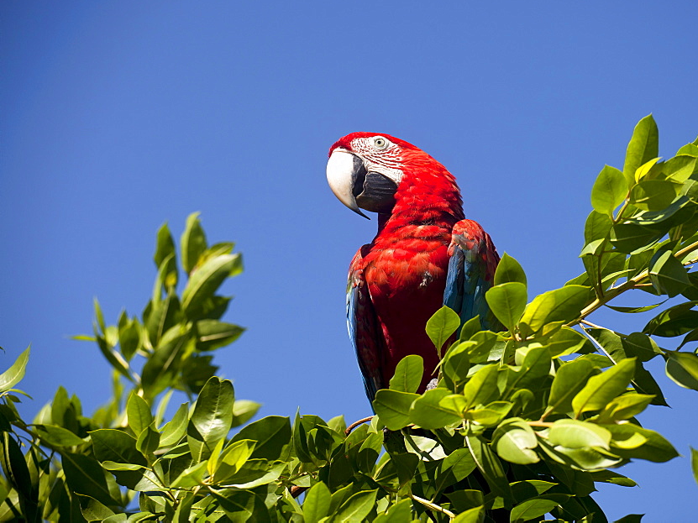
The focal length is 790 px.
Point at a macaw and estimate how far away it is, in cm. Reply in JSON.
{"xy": [405, 253], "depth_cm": 108.4}
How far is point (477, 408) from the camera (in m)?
0.606
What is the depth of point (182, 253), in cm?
64.7
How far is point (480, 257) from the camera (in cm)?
106.1
